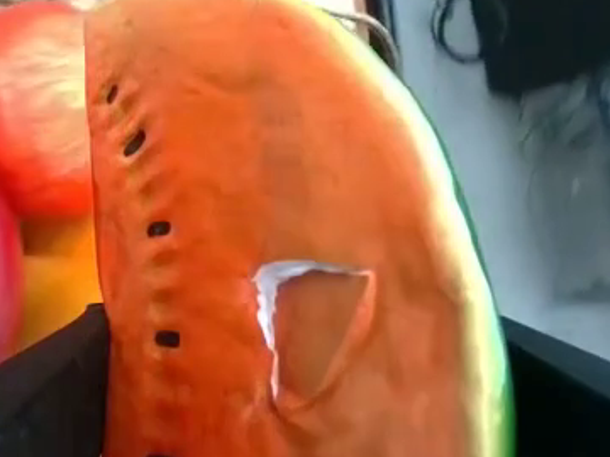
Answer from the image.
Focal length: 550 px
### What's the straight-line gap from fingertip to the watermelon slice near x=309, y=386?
About 3.1 cm.

